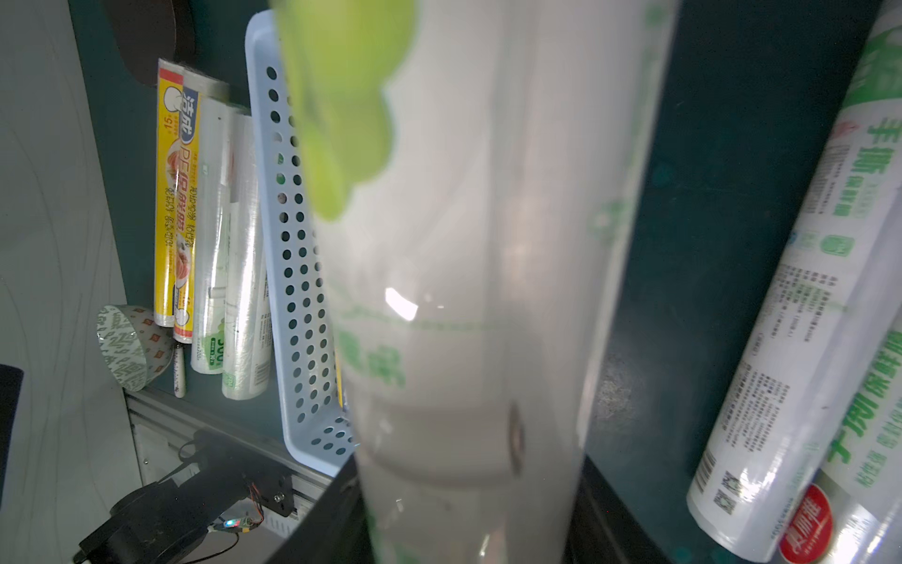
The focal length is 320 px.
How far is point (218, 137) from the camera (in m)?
0.31
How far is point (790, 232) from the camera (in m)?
0.20
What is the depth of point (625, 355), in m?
0.25
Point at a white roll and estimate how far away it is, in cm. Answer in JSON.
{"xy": [217, 116], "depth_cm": 30.9}
